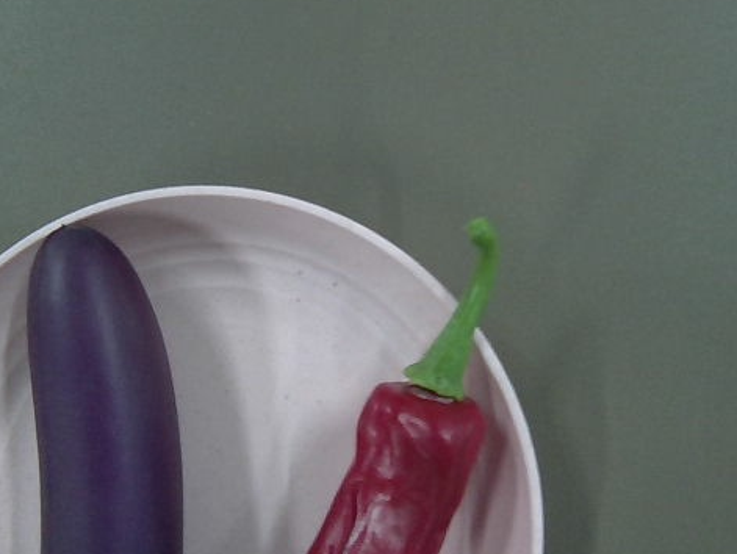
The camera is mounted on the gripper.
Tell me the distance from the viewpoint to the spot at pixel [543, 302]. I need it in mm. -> 234 millimeters
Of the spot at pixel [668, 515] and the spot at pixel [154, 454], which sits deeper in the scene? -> The spot at pixel [668, 515]
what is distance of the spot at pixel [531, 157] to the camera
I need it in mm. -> 239 millimeters
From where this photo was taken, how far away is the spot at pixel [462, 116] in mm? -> 241 millimeters
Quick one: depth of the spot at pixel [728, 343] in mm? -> 231 millimeters
